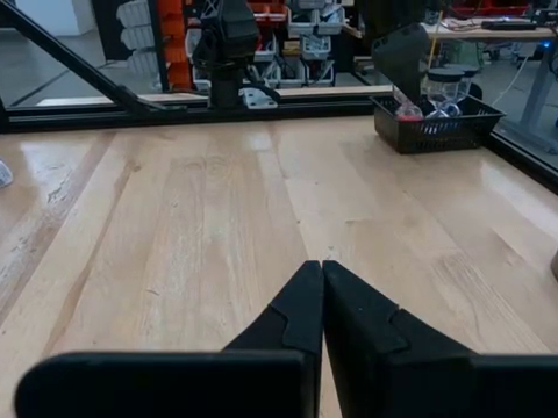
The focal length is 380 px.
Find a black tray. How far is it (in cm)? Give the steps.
Position in the image: (429, 135)
Edge pixels: (376, 126), (496, 124)
Apparent size = √((496 - 376)² + (126 - 124)²) = 120 px
Physical size ≈ 16.1 cm
Distance = focal length · physical size / apparent size = 380 · 16.1 / 120 = 51.0 cm
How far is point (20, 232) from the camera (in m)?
0.365
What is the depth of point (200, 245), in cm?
35.0
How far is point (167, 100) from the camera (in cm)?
66.2
